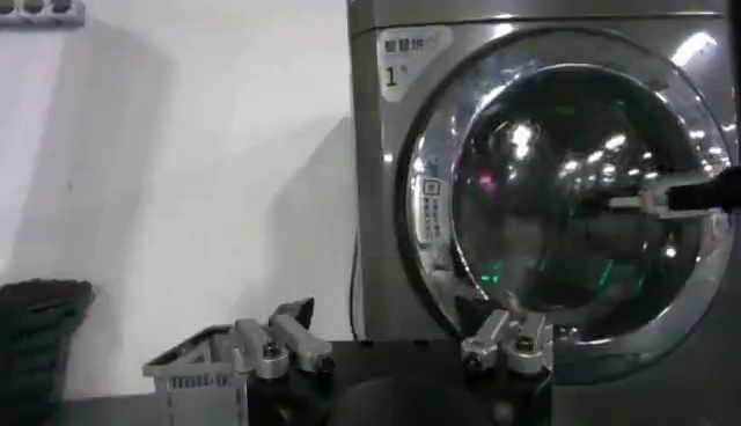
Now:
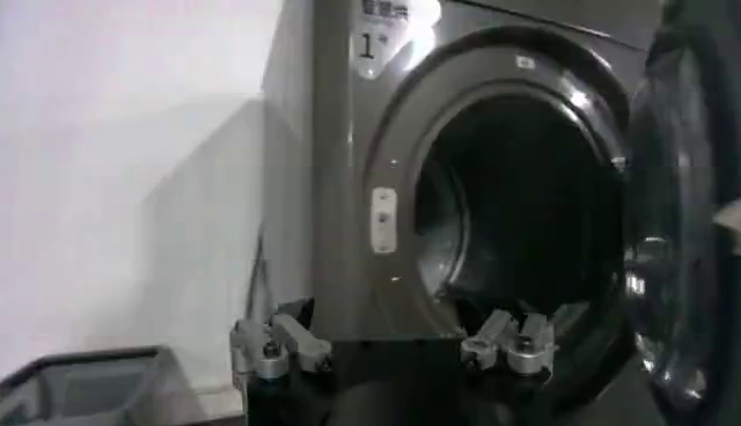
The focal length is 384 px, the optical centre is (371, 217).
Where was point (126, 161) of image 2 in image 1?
[255, 179]
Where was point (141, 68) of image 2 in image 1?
[261, 106]
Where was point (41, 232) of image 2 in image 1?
[205, 236]
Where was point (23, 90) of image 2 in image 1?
[190, 136]
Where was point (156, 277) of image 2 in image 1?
[281, 267]
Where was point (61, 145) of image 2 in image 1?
[213, 172]
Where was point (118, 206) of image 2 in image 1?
[252, 214]
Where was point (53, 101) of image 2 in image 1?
[207, 140]
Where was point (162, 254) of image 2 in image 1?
[284, 249]
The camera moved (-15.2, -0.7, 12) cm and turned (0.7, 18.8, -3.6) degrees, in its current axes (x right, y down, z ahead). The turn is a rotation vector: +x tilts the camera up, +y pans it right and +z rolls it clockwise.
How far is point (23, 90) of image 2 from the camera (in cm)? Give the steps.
Match in image 1: (190, 136)
Lens distortion: small
Corrected for the turn = (190, 136) rotated by (-0.7, -18.8, 3.6) degrees = (8, 102)
Parallax in x = 8 − 23 = -15 px
Pixels from centre = 8 − 371 = -363 px
Depth = (focal length × move right − pixels from centre × move ahead) / parallax = (384 × (-15.2) − (-363) × 12) / (-15) = (-5836.8 − (-4356)) / (-15) = -1480.8 / (-15) = 98.7 cm
